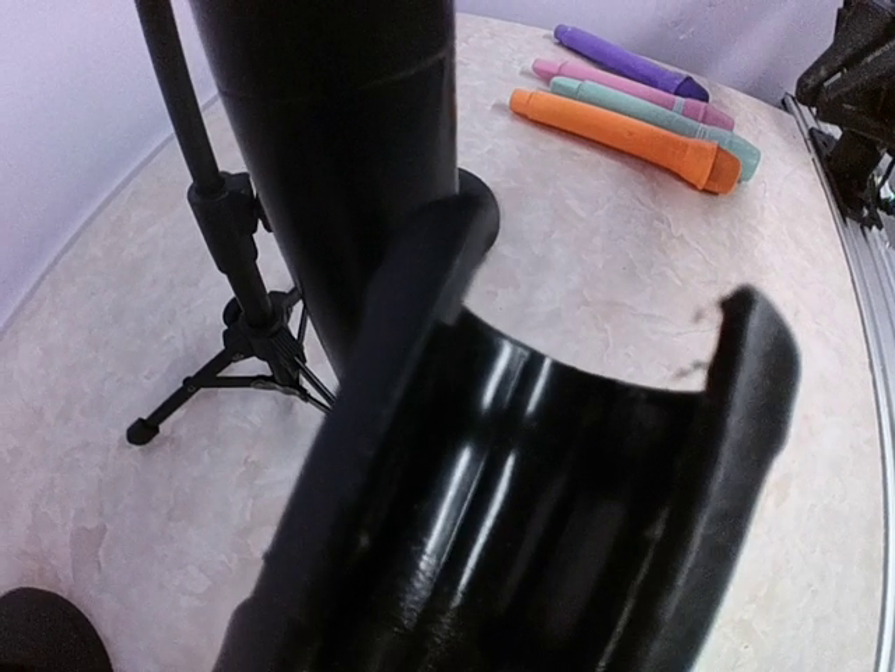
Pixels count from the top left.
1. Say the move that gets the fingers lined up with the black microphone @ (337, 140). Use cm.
2 left / 8 up
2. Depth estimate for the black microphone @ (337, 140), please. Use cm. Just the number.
6
